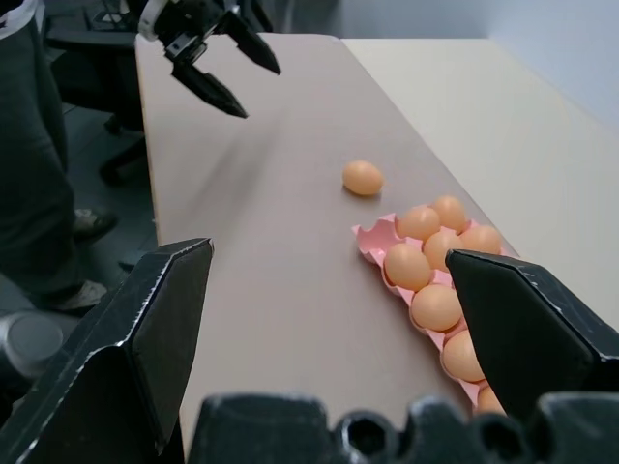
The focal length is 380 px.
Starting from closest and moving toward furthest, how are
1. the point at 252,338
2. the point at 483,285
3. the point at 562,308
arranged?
the point at 562,308 → the point at 483,285 → the point at 252,338

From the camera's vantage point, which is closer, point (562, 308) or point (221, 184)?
point (562, 308)

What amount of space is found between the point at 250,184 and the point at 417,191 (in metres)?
0.21

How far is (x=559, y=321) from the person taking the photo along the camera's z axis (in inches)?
2.47

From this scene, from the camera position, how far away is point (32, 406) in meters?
0.05

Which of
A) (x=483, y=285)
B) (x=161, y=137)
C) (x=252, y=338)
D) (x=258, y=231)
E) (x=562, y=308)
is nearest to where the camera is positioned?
(x=562, y=308)

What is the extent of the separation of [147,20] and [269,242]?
235 millimetres

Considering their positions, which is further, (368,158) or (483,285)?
(368,158)

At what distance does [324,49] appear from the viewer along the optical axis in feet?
2.43

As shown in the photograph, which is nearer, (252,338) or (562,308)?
(562,308)

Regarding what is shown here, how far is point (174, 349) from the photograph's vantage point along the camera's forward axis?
0.07 m

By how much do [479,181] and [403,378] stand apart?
31.6 centimetres

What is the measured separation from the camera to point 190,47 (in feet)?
1.17

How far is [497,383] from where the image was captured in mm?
79

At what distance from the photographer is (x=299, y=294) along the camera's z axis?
0.36 metres

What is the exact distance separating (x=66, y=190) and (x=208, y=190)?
0.58 metres

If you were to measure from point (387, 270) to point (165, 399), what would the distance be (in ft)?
1.00

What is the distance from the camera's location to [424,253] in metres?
0.38

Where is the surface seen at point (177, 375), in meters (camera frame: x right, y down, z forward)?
(-0.024, 0.028, 0.073)

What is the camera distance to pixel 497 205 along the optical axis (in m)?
0.49

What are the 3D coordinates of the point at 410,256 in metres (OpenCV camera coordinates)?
(0.097, 0.023, 0.349)

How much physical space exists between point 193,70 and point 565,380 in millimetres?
384

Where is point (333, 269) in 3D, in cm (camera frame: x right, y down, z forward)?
(2.9, 3.9, 38.7)
